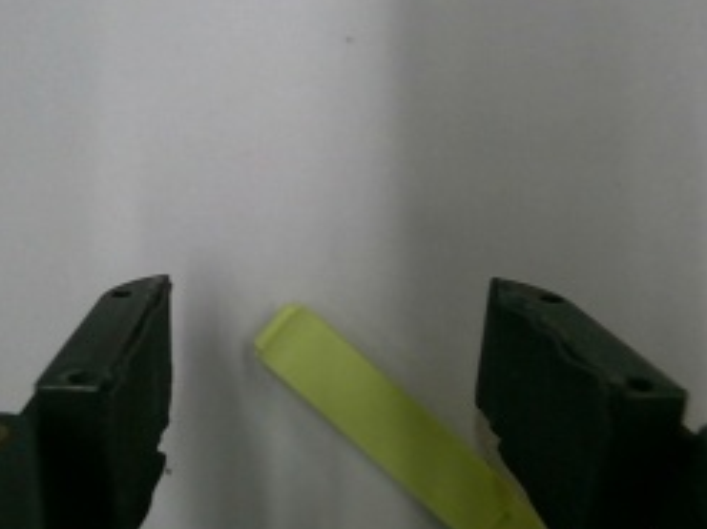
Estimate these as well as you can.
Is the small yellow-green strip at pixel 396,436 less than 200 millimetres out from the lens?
Yep.

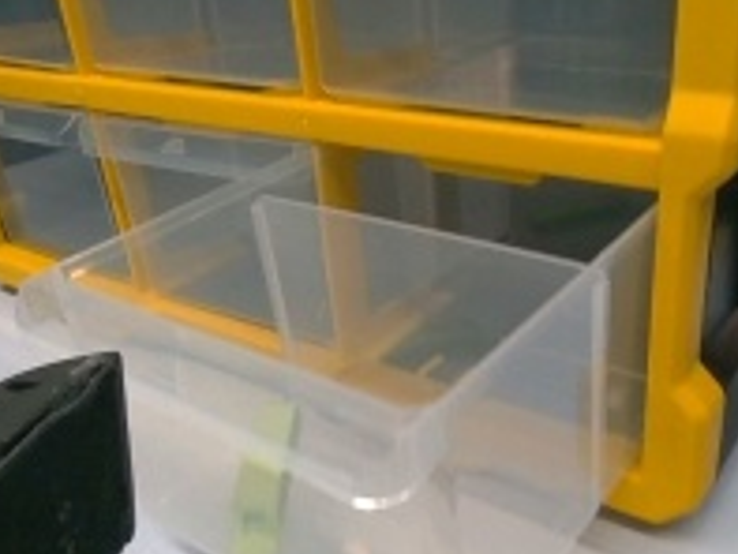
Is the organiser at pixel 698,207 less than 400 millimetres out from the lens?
Yep.

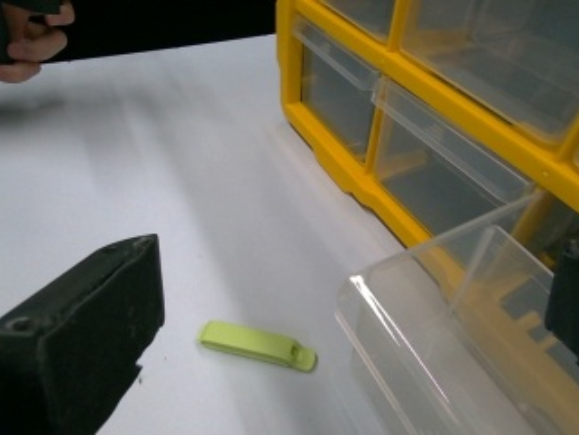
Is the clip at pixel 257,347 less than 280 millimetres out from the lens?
Yep.

